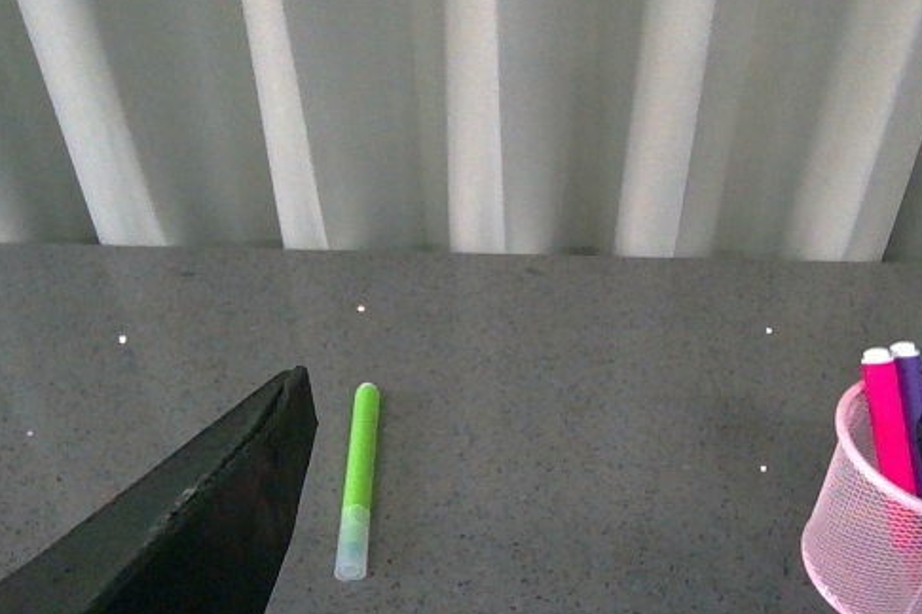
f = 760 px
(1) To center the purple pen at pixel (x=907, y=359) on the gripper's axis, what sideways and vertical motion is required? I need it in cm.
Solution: You'd move 15.7 cm right and 14.5 cm down.
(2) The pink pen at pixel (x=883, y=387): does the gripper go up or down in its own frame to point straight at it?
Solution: Go down.
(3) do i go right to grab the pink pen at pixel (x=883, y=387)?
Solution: Yes
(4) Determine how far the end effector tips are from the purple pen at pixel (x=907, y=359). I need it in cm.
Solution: It's 28.5 cm.
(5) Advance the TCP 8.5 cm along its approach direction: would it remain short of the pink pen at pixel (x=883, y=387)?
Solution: Yes
